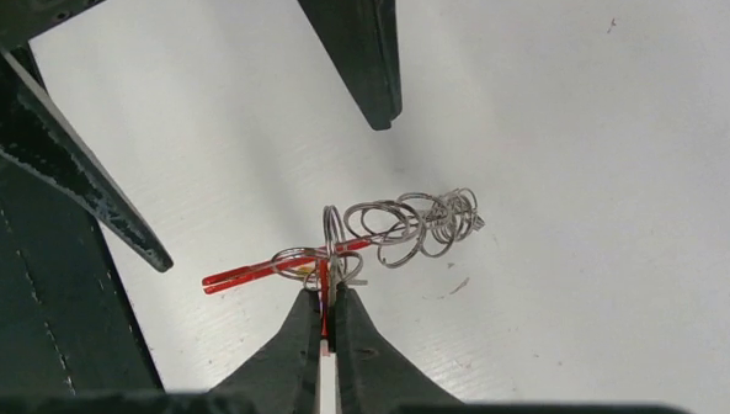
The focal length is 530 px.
Operator: What's the range from the camera to point (587, 291) in m? Reply in plain English.
Robot: The distance from the camera to point (587, 291) comes out to 0.379m.
Operator: Report the depth value at point (312, 215). (in m) Reply in plain English.
Robot: The camera sees point (312, 215) at a depth of 0.397m.
Operator: What distance separates point (298, 206) from the camera in m? Reply in plain English.
Robot: The depth of point (298, 206) is 0.398m.
Operator: Please tell me the depth of point (710, 4) as seen from the camera. (in m) Reply in plain English.
Robot: Measured from the camera, point (710, 4) is 0.397m away.
